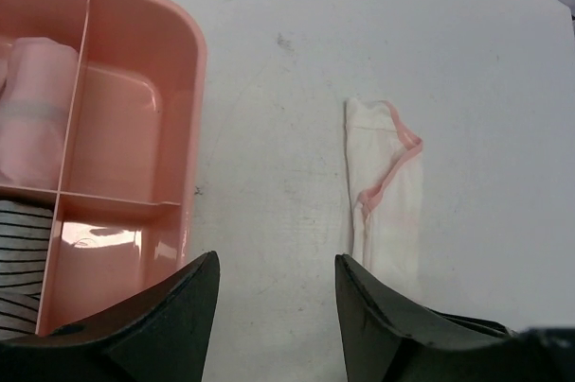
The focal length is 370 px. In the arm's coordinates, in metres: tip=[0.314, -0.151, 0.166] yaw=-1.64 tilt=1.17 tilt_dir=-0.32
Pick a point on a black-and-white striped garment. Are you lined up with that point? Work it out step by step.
Black-and-white striped garment: pixel (20, 227)
Spot straight below the gripper: (185, 275)
Offset right in the picture ≈ -0.097 m
Offset up in the picture ≈ 0.016 m
Picture right, in the arm's axes = (cos(yaw), sin(yaw)) = (cos(-1.64), sin(-1.64)) = (-0.069, -0.998)
Picture up, in the arm's axes = (-sin(yaw), cos(yaw)) = (0.998, -0.069)
Move = offset right · picture right + offset up · picture up = -0.097 · (-0.069, -0.998) + 0.016 · (0.998, -0.069) = (0.023, 0.096) m
Goal = tip + move = (0.314, -0.151) + (0.023, 0.096) = (0.337, -0.055) m
Distance to move = √(0.023² + 0.096²) = 0.099 m
Lined up (within 0.02 m)? 0.099 ≥ 0.02, so no
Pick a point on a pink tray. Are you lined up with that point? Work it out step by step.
Pink tray: pixel (151, 33)
Spot straight below the gripper: (185, 275)
Offset right in the picture ≈ -0.048 m
Offset up in the picture ≈ 0.145 m
Picture right, in the arm's axes = (cos(yaw), sin(yaw)) = (cos(-1.64), sin(-1.64)) = (-0.069, -0.998)
Picture up, in the arm's axes = (-sin(yaw), cos(yaw)) = (0.998, -0.069)
Move = offset right · picture right + offset up · picture up = -0.048 · (-0.069, -0.998) + 0.145 · (0.998, -0.069) = (0.148, 0.038) m
Goal = tip + move = (0.314, -0.151) + (0.148, 0.038) = (0.462, -0.113) m
Distance to move = √(0.148² + 0.038²) = 0.153 m
Lined up (within 0.02 m)? 0.153 ≥ 0.02, so no
